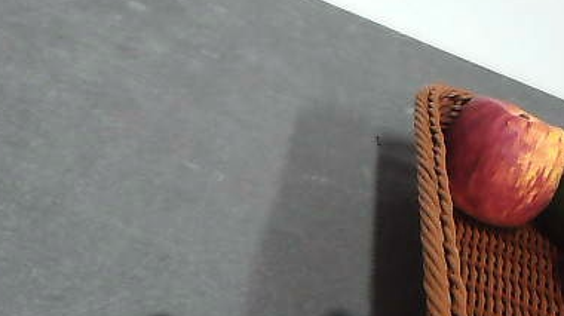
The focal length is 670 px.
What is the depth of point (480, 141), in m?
0.387
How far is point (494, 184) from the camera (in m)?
0.381
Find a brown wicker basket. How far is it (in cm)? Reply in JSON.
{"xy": [496, 298], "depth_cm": 35.7}
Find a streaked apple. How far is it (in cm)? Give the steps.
Pixel: (505, 158)
Edge pixels: (473, 217), (526, 112)
Size in pixels = sqrt((526 - 473)**2 + (217 - 112)**2) = 118 px
Physical size ~ 6.7 cm
Depth = focal length * physical size / size in pixels = 670 * 6.7 / 118 = 38.0 cm
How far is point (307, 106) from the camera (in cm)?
49.6
